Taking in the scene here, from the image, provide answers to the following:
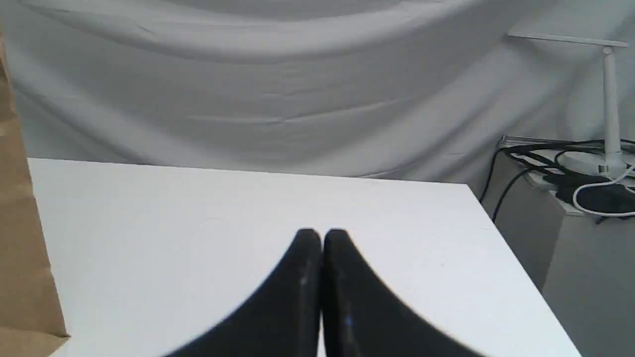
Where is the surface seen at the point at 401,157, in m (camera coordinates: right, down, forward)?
(0.227, 0.016, 1.299)

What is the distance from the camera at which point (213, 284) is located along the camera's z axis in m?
0.46

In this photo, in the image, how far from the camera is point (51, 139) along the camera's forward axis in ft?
4.01

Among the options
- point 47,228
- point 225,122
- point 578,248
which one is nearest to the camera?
point 47,228

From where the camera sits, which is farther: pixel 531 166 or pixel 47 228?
pixel 531 166

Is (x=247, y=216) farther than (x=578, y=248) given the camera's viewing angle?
No

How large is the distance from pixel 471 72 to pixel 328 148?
43.8cm

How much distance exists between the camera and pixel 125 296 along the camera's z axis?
0.43 metres

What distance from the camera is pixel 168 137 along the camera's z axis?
4.020 ft

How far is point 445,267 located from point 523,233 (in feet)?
2.22

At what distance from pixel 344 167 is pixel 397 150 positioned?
0.539ft

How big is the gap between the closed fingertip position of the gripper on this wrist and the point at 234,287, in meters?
0.36

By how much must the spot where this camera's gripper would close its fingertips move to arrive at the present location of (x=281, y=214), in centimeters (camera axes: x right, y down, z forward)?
(-5.4, 5.2, 46.9)

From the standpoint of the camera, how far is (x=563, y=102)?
1253mm

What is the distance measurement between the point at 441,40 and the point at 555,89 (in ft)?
1.20

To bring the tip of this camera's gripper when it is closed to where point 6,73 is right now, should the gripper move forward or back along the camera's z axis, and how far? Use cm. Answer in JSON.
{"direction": "forward", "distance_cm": 16.9}

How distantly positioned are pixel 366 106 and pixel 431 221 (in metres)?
0.67

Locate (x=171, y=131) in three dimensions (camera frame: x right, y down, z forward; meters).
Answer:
(-0.406, -0.056, 1.215)

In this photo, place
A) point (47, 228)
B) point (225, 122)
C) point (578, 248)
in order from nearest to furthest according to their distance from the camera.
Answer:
point (47, 228)
point (578, 248)
point (225, 122)

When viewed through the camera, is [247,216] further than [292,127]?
No

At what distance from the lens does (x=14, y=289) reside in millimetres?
353

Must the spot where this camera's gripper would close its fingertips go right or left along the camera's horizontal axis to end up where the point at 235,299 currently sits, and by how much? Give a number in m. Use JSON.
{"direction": "left", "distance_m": 0.084}

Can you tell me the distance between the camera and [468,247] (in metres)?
0.54

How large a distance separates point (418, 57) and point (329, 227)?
2.348 feet

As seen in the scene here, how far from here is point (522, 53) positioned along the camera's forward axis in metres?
1.19

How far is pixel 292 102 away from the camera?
47.05 inches

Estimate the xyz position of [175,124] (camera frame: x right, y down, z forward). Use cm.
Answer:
(-39.1, -7.4, 120.4)
